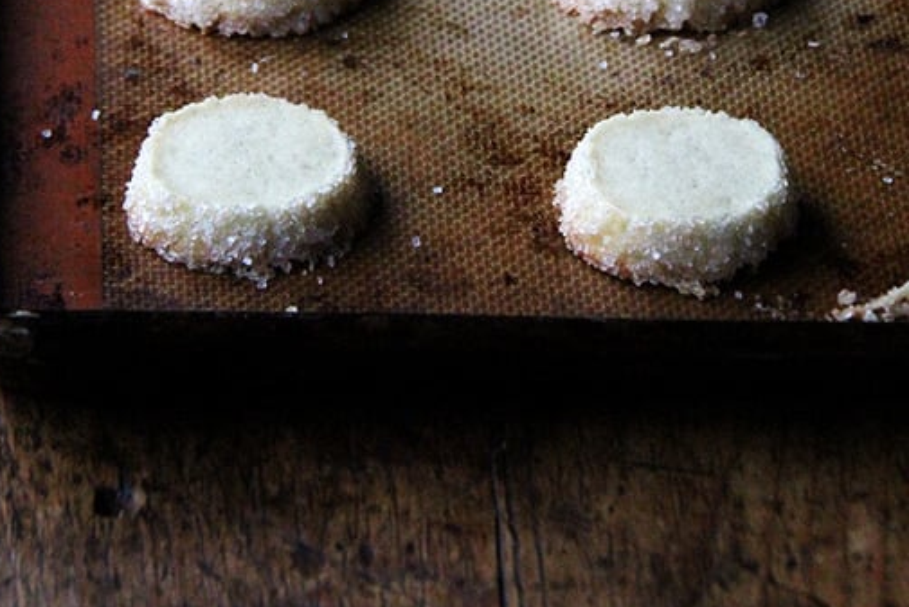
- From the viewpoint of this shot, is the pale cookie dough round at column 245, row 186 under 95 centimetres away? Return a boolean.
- true
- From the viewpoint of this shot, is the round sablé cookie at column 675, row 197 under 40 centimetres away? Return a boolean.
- false
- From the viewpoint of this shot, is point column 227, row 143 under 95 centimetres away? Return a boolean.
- true
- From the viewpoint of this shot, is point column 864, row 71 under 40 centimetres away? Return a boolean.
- false
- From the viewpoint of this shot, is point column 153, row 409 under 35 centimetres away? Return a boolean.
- false
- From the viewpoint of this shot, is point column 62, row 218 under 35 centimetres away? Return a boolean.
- false
